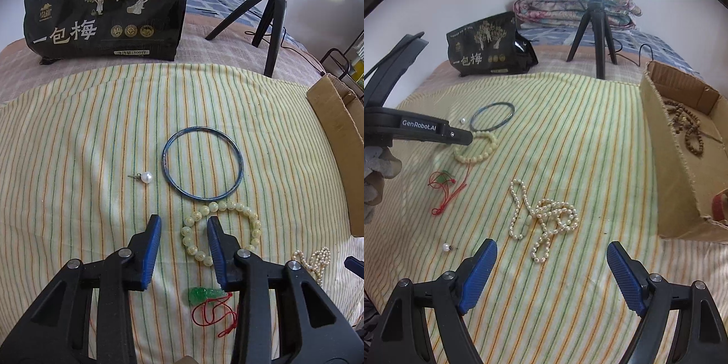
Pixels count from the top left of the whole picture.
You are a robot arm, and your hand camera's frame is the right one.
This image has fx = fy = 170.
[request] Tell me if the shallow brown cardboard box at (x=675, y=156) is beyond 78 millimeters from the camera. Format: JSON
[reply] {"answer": true}
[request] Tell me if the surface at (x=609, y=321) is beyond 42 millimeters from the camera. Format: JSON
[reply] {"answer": true}
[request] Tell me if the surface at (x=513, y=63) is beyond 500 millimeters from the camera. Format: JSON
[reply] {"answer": false}
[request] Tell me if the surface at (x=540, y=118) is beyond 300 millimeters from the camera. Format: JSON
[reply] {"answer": false}
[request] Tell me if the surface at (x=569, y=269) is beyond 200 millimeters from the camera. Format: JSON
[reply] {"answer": false}
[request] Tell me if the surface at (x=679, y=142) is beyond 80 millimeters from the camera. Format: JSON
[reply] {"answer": true}
